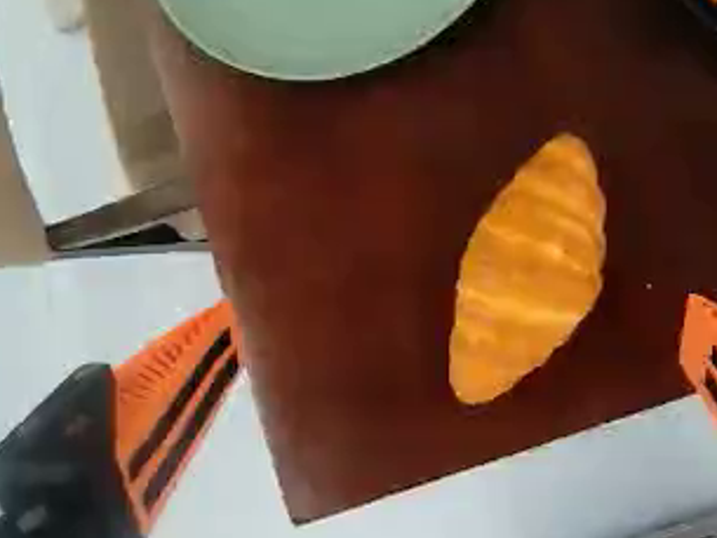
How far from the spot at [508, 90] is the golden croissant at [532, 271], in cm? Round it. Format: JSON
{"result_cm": 11}
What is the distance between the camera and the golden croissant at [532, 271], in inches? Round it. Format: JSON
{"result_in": 10}
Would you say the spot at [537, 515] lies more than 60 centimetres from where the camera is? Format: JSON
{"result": true}
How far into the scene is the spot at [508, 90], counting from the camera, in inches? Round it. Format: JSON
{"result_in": 12}
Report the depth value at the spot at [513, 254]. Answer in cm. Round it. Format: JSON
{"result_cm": 26}
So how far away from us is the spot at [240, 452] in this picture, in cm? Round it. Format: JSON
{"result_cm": 123}
